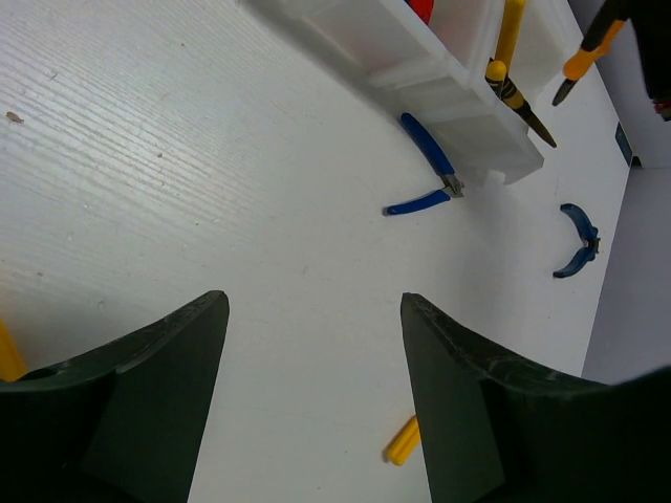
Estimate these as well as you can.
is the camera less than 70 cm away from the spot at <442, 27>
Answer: yes
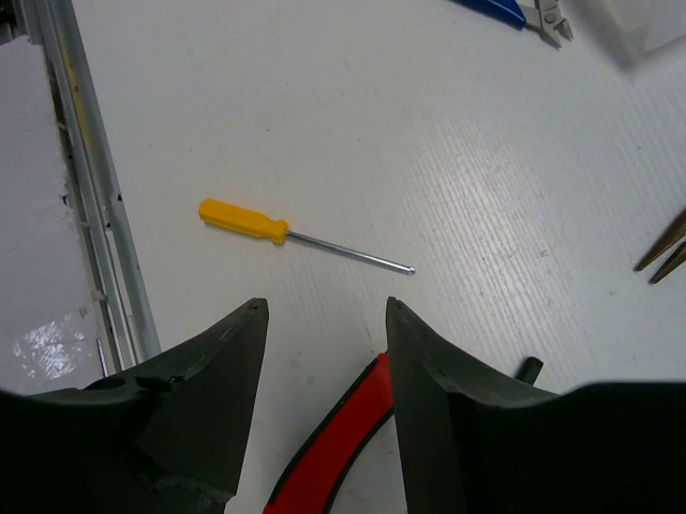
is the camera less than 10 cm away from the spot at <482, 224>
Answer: no
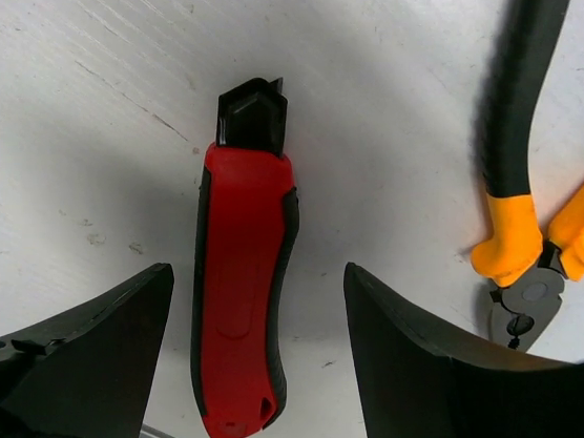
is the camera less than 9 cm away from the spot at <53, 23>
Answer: no
